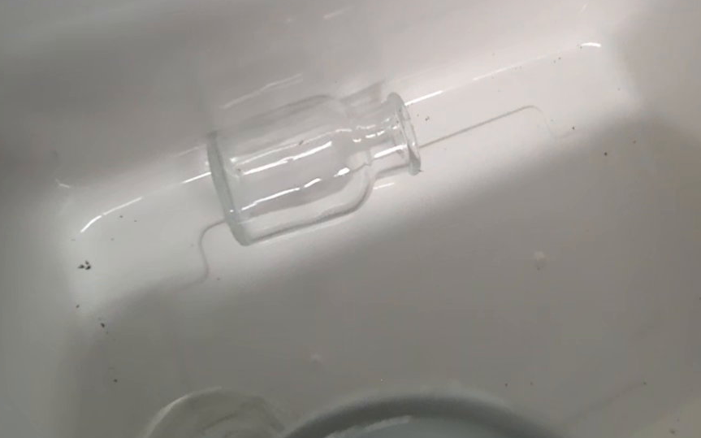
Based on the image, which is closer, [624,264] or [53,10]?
[53,10]

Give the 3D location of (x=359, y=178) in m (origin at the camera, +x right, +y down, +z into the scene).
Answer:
(0.006, -0.017, 0.242)

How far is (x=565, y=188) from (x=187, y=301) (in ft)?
0.590

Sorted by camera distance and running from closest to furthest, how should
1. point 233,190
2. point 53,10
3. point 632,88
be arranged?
point 53,10
point 233,190
point 632,88

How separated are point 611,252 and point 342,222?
132mm

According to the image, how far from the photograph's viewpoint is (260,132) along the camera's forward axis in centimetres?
22.3

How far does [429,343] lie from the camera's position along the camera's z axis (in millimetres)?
247

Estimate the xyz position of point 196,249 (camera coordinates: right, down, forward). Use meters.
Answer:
(-0.063, 0.011, 0.244)

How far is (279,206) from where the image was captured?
24.2 cm

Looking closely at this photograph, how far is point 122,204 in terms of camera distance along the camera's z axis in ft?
0.800

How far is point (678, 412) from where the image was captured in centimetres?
25.3

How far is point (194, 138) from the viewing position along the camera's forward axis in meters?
0.214

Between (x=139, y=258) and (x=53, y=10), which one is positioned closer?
(x=53, y=10)

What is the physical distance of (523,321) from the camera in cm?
25.0

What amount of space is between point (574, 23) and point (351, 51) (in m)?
0.130

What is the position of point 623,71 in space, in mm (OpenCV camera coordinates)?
(145, -73, 269)

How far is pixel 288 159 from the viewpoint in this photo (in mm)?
229

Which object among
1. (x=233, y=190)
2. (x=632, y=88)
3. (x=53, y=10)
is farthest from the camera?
(x=632, y=88)

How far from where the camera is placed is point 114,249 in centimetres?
24.4

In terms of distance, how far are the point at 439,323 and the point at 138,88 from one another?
0.153 meters

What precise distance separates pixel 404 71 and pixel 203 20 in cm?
11.2

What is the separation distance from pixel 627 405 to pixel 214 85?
226mm
